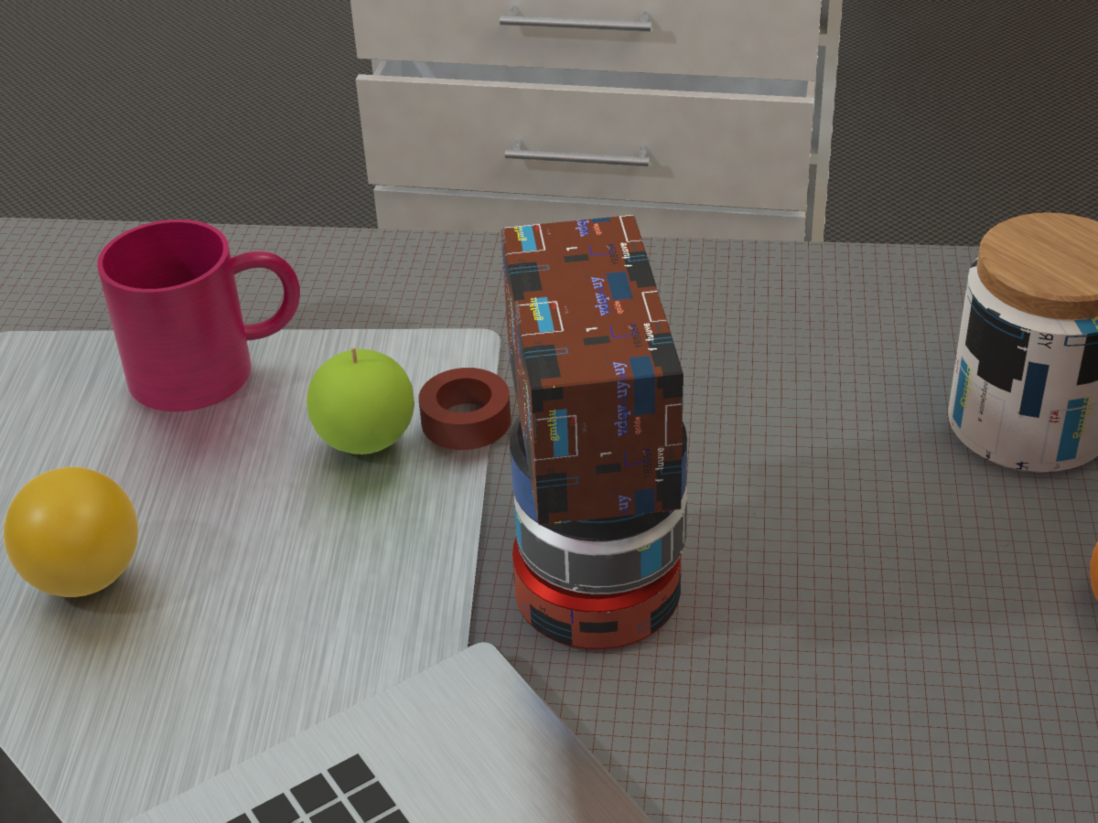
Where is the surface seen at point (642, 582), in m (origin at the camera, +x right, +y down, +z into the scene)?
(0.045, 0.082, 0.796)

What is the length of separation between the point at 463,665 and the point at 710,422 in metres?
0.238

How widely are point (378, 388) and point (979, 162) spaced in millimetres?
2264

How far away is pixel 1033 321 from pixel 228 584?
43.8 cm

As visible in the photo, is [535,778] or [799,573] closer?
[535,778]

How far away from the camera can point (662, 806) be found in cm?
74.5

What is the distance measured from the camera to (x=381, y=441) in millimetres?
915

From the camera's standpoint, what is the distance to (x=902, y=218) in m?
2.821

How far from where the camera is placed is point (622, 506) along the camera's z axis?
73.5 cm

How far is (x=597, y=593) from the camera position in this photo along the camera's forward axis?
795mm

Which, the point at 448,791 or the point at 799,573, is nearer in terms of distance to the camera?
the point at 448,791

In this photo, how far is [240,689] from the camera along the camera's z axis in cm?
80.4

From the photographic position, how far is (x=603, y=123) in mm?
1906

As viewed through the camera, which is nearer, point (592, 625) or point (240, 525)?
point (592, 625)

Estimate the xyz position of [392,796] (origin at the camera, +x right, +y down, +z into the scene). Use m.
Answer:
(-0.070, 0.172, 0.736)

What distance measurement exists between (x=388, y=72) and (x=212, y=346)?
1.135 meters

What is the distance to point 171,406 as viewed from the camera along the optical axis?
0.972 m
